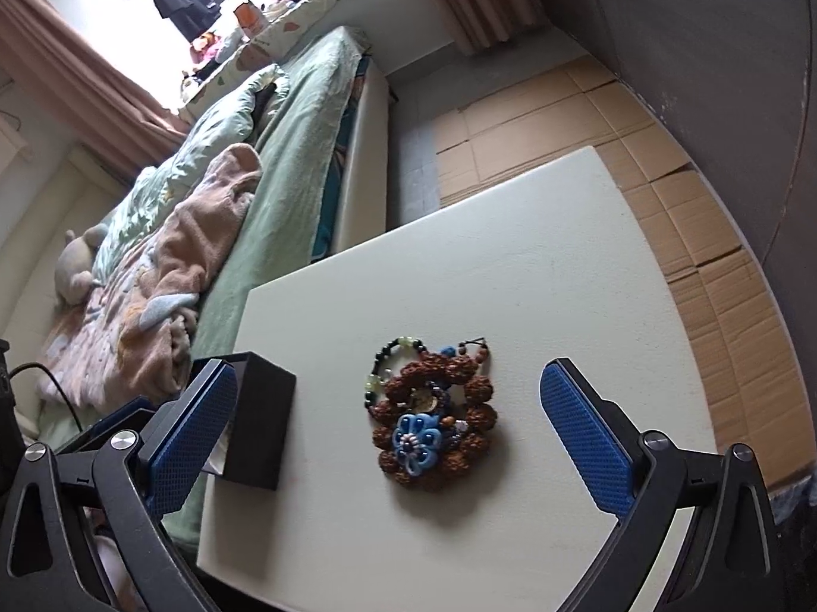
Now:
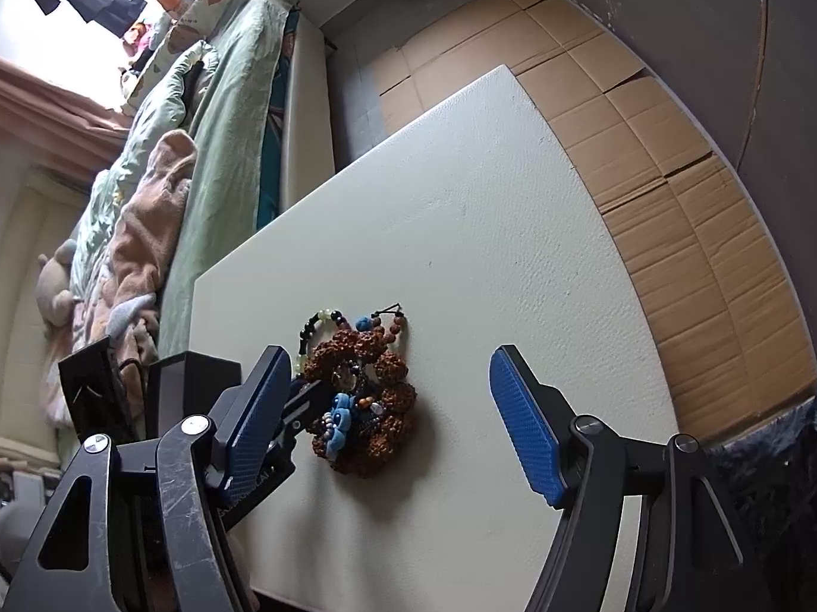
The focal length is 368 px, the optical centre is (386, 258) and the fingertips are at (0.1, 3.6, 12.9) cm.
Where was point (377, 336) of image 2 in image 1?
[468, 361]
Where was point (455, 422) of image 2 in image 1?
[529, 444]
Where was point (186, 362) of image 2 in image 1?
[248, 363]
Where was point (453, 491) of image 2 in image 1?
[521, 508]
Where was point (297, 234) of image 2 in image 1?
[379, 262]
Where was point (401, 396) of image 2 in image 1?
[487, 415]
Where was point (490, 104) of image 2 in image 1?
[578, 178]
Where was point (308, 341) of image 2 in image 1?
[383, 363]
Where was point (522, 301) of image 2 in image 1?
[599, 343]
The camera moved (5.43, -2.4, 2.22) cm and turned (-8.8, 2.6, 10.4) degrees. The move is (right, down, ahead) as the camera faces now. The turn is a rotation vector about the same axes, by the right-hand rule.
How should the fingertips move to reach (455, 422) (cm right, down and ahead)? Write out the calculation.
Match in image 1: (529, 444)
Lens distortion: too large to triangulate
Depth by eye: about 17.8 cm
Right of the camera: about 3.7 cm
Down from the camera: about 8.7 cm
From the fingertips = (right, down, depth) - fingertips = (3.7, 8.7, 17.8) - (0.1, 3.6, 12.9) = (3.6, 5.1, 4.9) cm
Would closing now pinch that exact spot? no
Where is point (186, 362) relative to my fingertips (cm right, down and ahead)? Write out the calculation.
Match in image 1: (248, 363)
Lens distortion: too large to triangulate
Depth by eye: about 27.1 cm
Right of the camera: about -17.1 cm
Down from the camera: about 8.8 cm
From the fingertips = (right, down, depth) - fingertips = (-17.1, 8.8, 27.1) - (0.1, 3.6, 12.9) = (-17.2, 5.2, 14.2) cm
Would closing now pinch that exact spot? no
